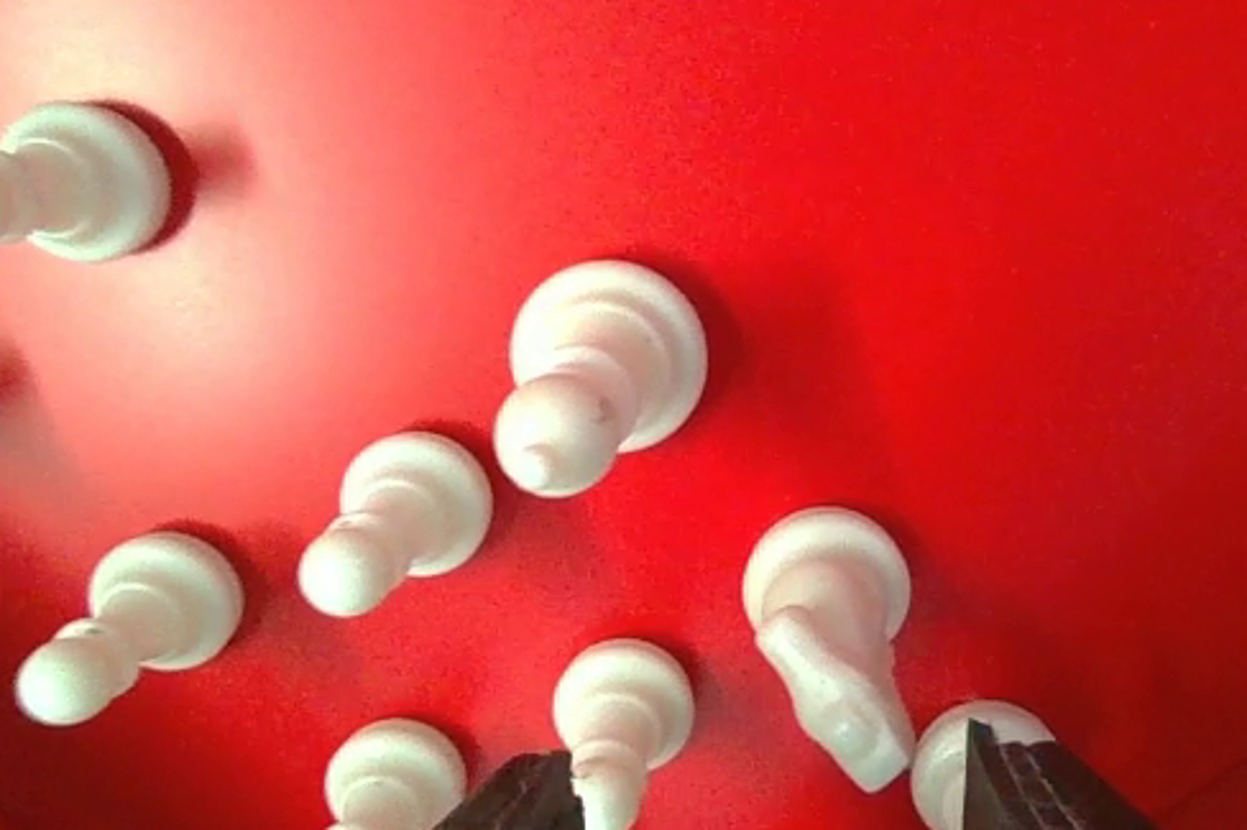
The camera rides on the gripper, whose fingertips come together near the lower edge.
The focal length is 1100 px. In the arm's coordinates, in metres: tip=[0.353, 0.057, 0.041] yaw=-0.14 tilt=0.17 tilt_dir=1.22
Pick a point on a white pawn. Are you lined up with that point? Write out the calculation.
White pawn: pixel (606, 328)
Where the gripper would land: (789, 643)
Gap right in the picture ≈ -0.018 m
Gap up in the picture ≈ 0.039 m
Picture right, in the arm's axes = (cos(yaw), sin(yaw)) = (cos(-0.14), sin(-0.14)) = (0.990, -0.140)
Picture up, in the arm's axes = (-sin(yaw), cos(yaw)) = (0.140, 0.990)
Move = gap right × picture right + gap up × picture up = -0.018 × (0.990, -0.140) + 0.039 × (0.140, 0.990) = (-0.012, 0.041) m
Goal = tip + move = (0.353, 0.057) + (-0.012, 0.041) = (0.341, 0.098) m
Length of the move = √((-0.012)² + 0.041²) = 0.043 m
Lined up (within 0.02 m)? 0.043 ≥ 0.02, so no
